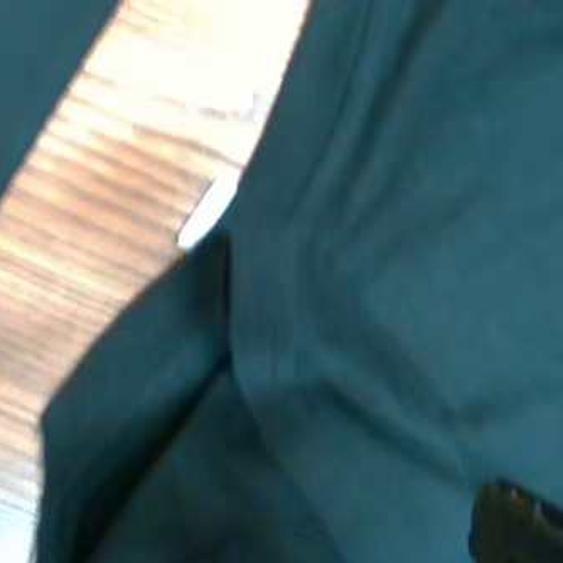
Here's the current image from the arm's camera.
For the fingertips to be even with the cloth at pixel (450, 319), the arm must advance 9 cm.
Measured sideways from the fingers, the position of the cloth at pixel (450, 319) is 8 cm to the right.
